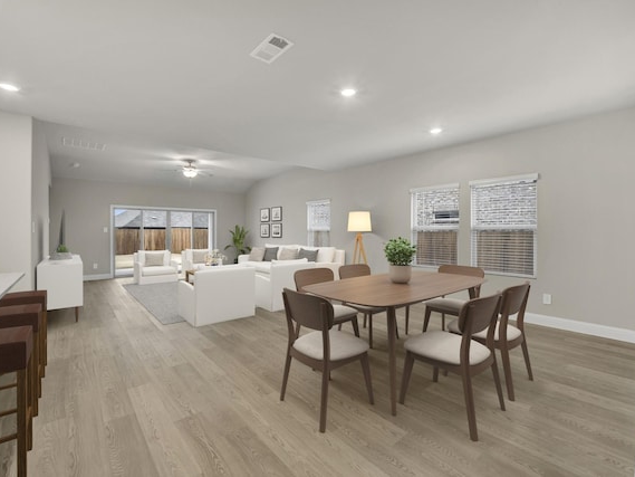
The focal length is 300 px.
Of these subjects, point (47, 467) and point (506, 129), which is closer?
point (47, 467)

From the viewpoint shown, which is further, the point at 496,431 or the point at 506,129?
the point at 506,129

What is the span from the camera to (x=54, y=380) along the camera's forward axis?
7.46 ft

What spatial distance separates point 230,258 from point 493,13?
8598 mm

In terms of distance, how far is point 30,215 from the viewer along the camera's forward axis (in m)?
3.07

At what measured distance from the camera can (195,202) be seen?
8734mm

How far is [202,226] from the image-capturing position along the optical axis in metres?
9.10

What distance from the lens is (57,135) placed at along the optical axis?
179 inches

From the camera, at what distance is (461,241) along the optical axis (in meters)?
4.50

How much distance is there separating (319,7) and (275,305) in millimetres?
3611

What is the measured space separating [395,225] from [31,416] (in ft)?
15.9

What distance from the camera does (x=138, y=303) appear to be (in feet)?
15.7

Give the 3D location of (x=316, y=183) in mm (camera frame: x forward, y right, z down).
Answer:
(6848, -45, -1234)

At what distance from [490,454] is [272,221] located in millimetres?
7060

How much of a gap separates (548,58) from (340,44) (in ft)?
5.06

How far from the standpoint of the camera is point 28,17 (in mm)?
1695

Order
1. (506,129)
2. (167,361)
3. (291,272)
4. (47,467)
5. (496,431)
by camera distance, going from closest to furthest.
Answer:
1. (47,467)
2. (496,431)
3. (167,361)
4. (506,129)
5. (291,272)

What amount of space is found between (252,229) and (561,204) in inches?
286

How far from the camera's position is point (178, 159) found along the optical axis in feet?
19.9

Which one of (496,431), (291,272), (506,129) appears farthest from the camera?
(291,272)

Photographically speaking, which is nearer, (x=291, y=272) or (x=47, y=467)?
(x=47, y=467)

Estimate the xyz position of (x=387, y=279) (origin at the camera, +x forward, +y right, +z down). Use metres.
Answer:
(2.85, 0.65, 0.38)

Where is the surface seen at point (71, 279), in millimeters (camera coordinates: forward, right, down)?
(3620, -3034, 508)
